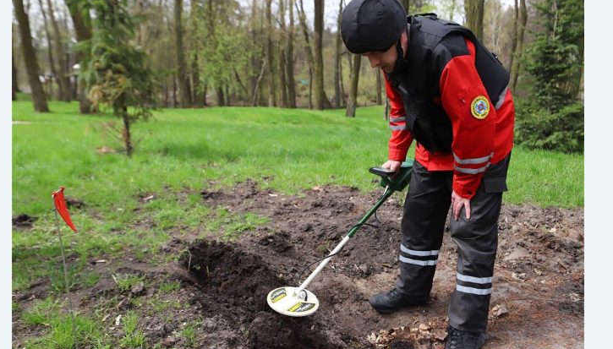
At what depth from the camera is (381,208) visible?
4.77 m

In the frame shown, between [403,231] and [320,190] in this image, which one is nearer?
[403,231]

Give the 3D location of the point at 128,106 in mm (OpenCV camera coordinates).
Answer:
(-3299, -1273, 7495)

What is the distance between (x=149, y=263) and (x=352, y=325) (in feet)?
5.95

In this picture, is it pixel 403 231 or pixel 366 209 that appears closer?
pixel 403 231

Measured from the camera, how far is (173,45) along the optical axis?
27767mm

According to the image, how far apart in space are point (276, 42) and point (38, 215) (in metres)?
23.9

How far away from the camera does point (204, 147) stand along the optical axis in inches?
330

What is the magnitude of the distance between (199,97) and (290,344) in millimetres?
27369

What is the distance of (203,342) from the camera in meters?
2.42

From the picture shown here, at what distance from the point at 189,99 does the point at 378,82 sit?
45.9ft

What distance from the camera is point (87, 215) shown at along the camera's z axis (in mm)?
4780

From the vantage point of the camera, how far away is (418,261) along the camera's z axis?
2.95m

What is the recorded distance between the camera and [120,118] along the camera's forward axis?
302 inches

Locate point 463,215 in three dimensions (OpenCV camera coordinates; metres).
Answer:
(0.94, 0.24, 2.46)

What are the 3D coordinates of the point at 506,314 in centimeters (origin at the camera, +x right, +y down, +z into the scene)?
(136, 96, 283)

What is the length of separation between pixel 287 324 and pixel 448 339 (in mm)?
1006

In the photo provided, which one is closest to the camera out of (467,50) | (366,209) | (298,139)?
(467,50)

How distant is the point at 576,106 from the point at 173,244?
334 inches

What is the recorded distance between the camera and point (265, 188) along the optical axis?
19.1ft

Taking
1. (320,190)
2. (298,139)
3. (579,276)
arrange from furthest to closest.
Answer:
(298,139)
(320,190)
(579,276)

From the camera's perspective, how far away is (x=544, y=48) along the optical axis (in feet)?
27.8
